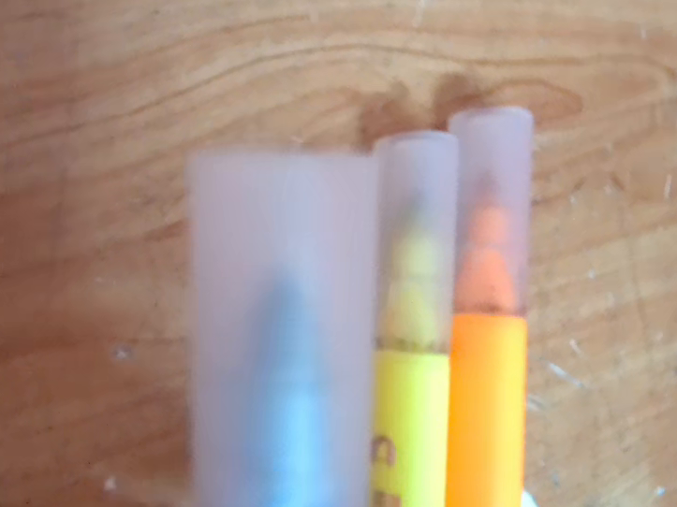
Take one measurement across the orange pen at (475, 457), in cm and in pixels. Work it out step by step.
Actual size ≈ 1.4 cm
Endpoints: (448, 457), (523, 458)
Size in pixels = √((523 − 448)² + (458 − 457)²) = 75 px
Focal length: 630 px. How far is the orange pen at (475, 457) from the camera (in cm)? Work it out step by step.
Depth = focal length × actual size ÷ size in pixels = 630 × 1.4 ÷ 75 = 11.8 cm
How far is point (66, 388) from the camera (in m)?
0.097
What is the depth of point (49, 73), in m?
0.100
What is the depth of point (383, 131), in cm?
12.0
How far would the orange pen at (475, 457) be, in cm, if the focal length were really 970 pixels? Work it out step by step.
Depth = focal length × actual size ÷ size in pixels = 970 × 1.4 ÷ 75 = 18.1 cm
